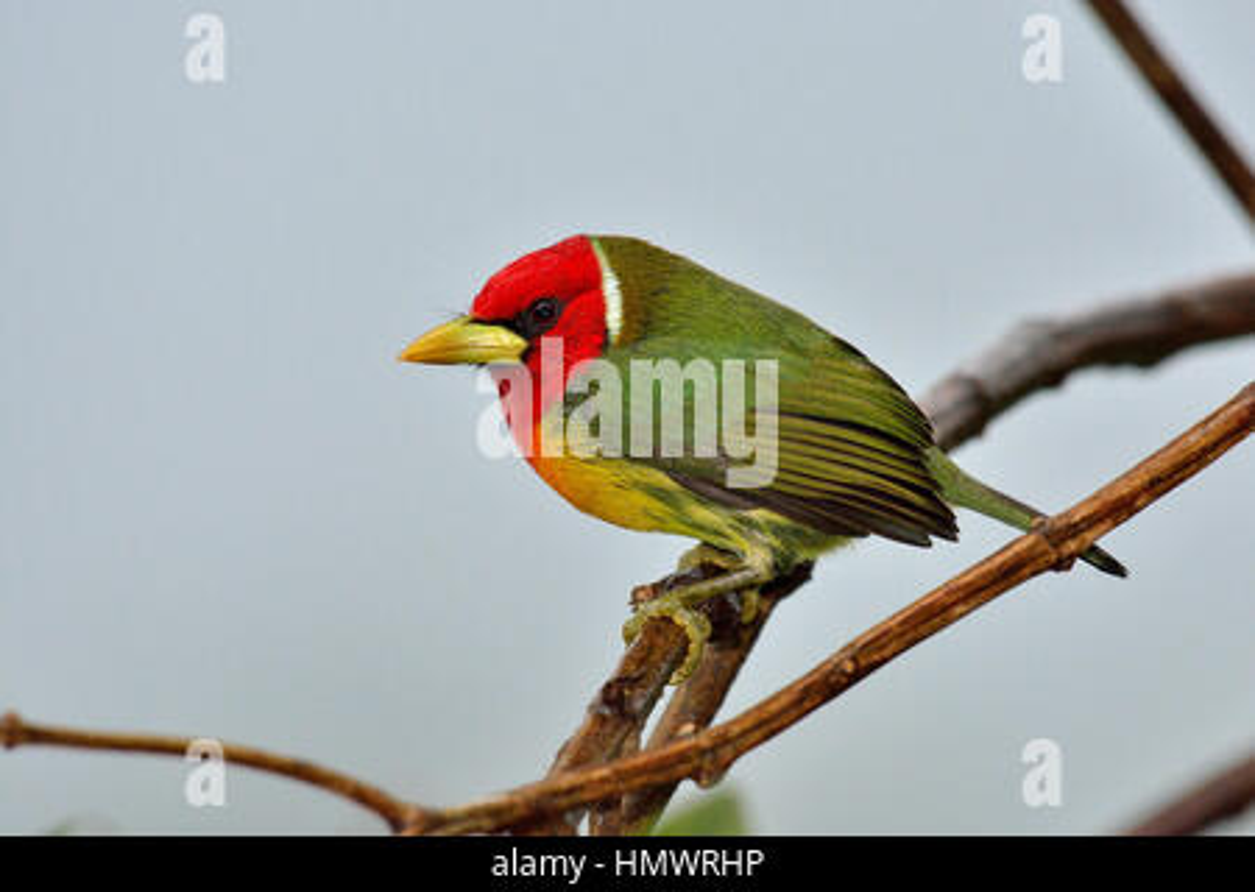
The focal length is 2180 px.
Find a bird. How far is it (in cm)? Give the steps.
Position in the image: (684, 491)
Endpoints: (467, 313), (1125, 575)
Apparent size = √((1125 − 467)² + (575 − 313)²) = 708 px
Actual size ≈ 12.7 cm
Distance from the camera = focal length × actual size ÷ apparent size = 2180 × 12.7 ÷ 708 = 39.1 cm
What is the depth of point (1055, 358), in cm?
46.4
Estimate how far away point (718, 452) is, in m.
0.39
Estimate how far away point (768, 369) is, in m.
0.40
